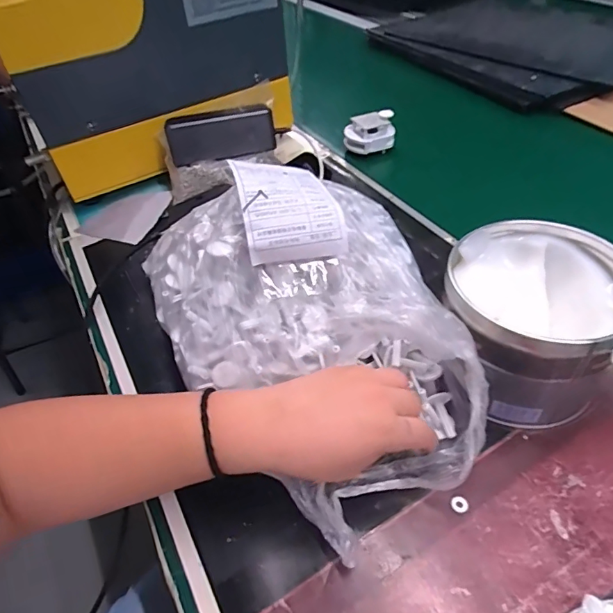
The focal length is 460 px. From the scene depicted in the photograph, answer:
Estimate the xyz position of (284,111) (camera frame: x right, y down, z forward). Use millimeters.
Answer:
(-32, -283, 664)

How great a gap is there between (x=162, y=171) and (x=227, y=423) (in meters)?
0.455

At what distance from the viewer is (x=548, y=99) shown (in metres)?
0.710

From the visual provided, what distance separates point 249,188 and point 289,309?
9.5 centimetres

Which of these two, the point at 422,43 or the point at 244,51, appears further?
the point at 422,43

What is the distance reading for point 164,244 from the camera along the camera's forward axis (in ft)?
1.341

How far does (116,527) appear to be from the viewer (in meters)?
0.515

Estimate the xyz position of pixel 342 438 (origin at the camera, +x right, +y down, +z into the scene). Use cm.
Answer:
(2.2, 8.0, 27.8)

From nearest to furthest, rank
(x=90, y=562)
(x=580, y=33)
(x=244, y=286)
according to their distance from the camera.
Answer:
(x=244, y=286)
(x=90, y=562)
(x=580, y=33)

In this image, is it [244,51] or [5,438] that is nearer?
[5,438]

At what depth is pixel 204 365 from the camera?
342mm

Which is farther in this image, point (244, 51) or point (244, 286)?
point (244, 51)

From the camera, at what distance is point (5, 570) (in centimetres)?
47.2

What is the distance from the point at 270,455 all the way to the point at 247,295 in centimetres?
12.9

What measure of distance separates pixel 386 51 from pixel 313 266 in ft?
2.715

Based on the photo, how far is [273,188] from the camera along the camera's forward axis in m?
0.345

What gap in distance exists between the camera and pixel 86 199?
0.605 meters

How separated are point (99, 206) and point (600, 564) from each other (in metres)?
0.645

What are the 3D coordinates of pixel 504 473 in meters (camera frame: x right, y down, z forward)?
(0.141, 0.119, 0.326)

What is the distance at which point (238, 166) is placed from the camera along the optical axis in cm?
35.8

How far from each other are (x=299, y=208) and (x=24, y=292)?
129.8 cm

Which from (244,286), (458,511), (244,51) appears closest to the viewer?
(458,511)

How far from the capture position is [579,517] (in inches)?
11.89
